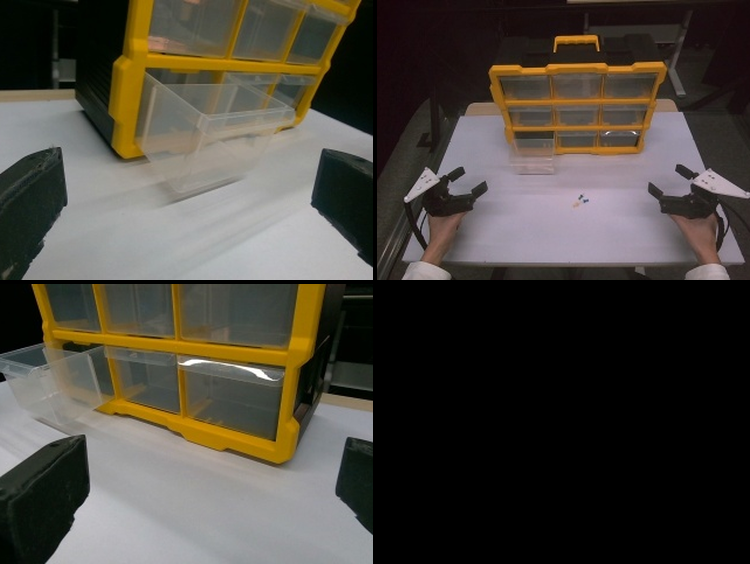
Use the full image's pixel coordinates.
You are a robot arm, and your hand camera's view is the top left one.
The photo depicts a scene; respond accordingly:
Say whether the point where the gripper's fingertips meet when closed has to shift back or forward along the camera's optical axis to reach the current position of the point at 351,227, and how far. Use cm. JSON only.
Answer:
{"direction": "back", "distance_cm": 3.5}

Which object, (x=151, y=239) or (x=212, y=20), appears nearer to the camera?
(x=151, y=239)

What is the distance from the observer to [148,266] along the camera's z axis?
0.184 meters

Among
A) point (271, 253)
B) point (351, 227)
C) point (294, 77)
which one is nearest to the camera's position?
point (351, 227)

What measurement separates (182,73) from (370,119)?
2.015ft

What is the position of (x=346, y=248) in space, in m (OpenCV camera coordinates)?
(0.154, 0.106, 0.256)

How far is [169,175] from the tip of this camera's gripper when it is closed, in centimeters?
12.3

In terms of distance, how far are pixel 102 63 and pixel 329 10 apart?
33.0 cm

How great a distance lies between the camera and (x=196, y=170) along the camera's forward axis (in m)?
0.221

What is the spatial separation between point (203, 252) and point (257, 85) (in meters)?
0.261

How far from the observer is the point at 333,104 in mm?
749

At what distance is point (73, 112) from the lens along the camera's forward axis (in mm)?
357

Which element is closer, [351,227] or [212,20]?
[351,227]

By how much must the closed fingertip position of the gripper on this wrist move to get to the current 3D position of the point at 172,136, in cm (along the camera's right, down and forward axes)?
(-1.3, -1.0, 10.6)

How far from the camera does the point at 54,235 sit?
0.185 m

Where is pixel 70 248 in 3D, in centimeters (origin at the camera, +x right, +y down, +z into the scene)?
(-8.5, 8.0, 17.9)

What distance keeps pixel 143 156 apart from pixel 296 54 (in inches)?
11.33

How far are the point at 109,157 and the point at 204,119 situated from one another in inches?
5.72

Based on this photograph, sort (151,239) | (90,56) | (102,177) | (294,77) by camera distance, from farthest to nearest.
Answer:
(294,77), (90,56), (102,177), (151,239)

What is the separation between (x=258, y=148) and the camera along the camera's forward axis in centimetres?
27.3

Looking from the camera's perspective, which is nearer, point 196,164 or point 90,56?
point 196,164

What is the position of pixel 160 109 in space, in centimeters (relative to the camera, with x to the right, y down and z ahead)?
(-2.4, -2.8, 22.7)

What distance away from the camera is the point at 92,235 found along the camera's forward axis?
19.4 cm

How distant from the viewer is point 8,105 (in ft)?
1.082

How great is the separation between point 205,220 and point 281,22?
276 mm

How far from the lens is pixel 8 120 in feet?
0.982

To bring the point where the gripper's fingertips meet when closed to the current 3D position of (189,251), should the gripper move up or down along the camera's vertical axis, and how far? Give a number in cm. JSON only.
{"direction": "down", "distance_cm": 8.3}
